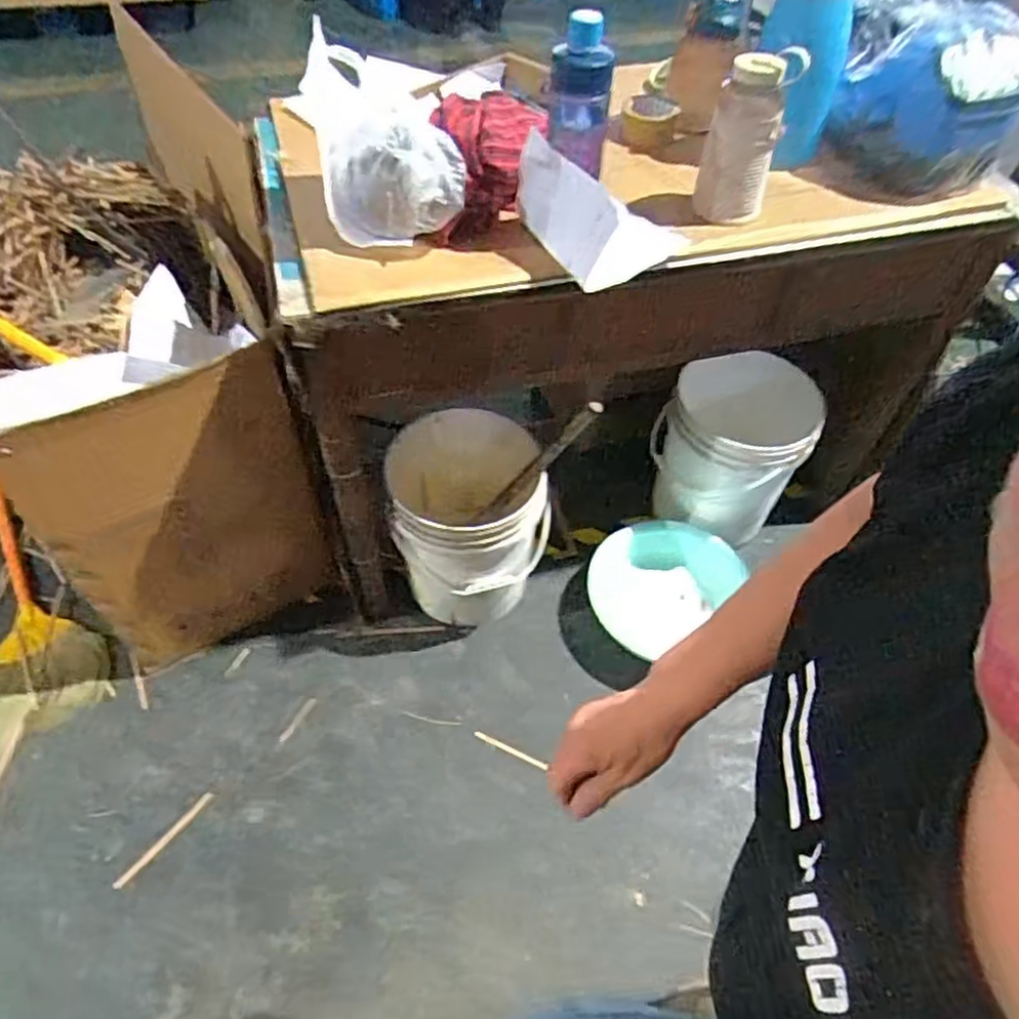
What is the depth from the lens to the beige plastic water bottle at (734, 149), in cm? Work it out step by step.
Edges: (764, 52), (720, 225)
True size across the view: about 28.3 cm
Size in the image = sqrt((764 - 720)^2 + (225 - 52)^2) = 179 px
Focal length: about 730 px
Depth = focal length * true size / size in the image = 730 * 28.3 / 179 = 115.4 cm
